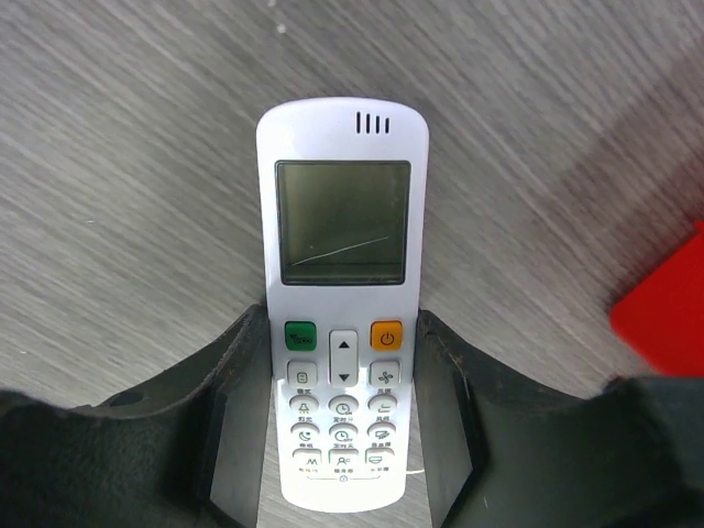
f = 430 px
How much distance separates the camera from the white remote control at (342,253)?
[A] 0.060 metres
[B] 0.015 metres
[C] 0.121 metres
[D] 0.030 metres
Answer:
[C]
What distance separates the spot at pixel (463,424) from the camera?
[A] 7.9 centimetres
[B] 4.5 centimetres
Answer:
[A]
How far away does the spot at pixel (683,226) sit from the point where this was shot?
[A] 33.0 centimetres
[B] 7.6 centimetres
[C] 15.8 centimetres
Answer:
[C]
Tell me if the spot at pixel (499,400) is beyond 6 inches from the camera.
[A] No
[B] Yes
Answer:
[A]
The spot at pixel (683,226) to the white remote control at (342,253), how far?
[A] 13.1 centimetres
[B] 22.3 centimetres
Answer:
[A]
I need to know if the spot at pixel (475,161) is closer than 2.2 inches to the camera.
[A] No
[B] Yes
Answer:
[A]
